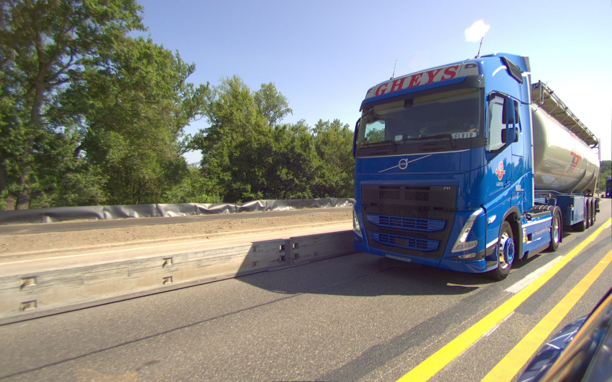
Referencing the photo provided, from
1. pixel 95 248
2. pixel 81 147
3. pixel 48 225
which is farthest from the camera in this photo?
pixel 81 147

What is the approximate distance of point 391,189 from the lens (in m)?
5.70

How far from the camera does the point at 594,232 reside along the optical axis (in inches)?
415

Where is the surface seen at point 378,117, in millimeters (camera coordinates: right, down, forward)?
(1558, -1376, 6438)

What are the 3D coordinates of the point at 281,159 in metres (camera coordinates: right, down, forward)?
(-1.14, -1.53, 18.02)

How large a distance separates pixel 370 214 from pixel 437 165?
5.07ft

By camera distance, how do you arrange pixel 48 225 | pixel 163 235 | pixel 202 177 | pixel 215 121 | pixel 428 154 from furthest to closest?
pixel 215 121
pixel 202 177
pixel 48 225
pixel 163 235
pixel 428 154

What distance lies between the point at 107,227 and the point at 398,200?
8.12 metres

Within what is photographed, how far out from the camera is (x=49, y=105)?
1263 cm

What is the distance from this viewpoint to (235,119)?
804 inches

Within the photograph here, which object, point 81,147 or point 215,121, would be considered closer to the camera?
point 81,147

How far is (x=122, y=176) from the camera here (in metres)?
22.8

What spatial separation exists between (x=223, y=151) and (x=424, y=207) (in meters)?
14.8

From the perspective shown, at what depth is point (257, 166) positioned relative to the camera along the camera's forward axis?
19111 mm

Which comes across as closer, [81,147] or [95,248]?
[95,248]

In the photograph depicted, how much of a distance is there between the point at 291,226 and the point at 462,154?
24.5ft

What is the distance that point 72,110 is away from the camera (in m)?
12.3

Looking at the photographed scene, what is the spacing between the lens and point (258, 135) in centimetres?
1923

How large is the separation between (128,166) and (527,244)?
74.3ft

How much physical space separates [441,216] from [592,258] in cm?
457

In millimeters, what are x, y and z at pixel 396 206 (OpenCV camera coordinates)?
(1657, 331, 5567)

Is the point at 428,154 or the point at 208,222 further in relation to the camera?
the point at 208,222

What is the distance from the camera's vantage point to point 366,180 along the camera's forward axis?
6.09 meters
